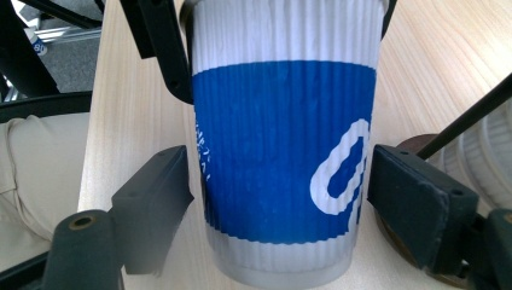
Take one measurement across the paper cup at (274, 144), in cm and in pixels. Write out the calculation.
True size: about 5.4 cm
Opposite edges: (198, 144), (367, 144)
Size in pixels = 367 - 198 = 169 px
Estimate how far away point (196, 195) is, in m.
0.19
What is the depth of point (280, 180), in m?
0.07
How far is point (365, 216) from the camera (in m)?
0.19
